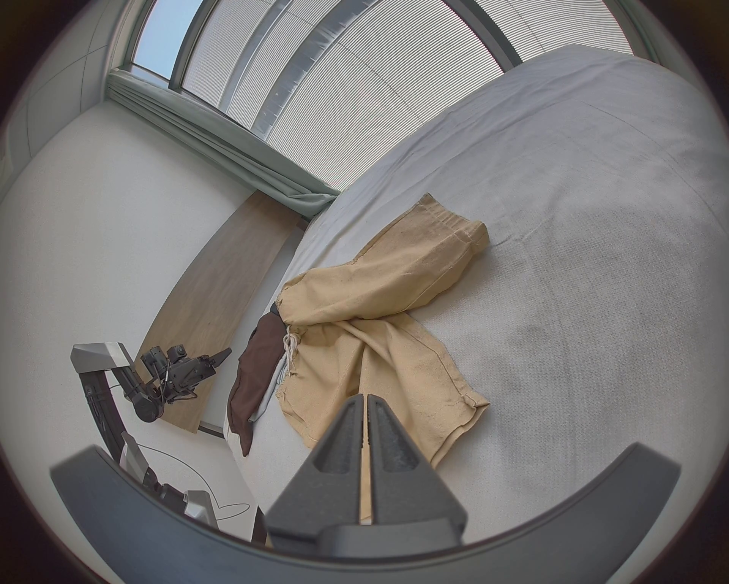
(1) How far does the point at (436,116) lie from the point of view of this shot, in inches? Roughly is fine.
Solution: The depth of the point at (436,116) is 27 inches.
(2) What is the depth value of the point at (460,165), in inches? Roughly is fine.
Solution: The distance from the camera to the point at (460,165) comes out to 13 inches.
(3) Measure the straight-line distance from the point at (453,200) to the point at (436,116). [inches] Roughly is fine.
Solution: A straight line from the point at (453,200) to the point at (436,116) would be 31 inches long.
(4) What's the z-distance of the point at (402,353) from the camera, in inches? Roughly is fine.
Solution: In this image, the depth of the point at (402,353) is roughly 7 inches.
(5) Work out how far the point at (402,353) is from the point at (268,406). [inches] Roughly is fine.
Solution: Between the point at (402,353) and the point at (268,406), the distance is 17 inches.
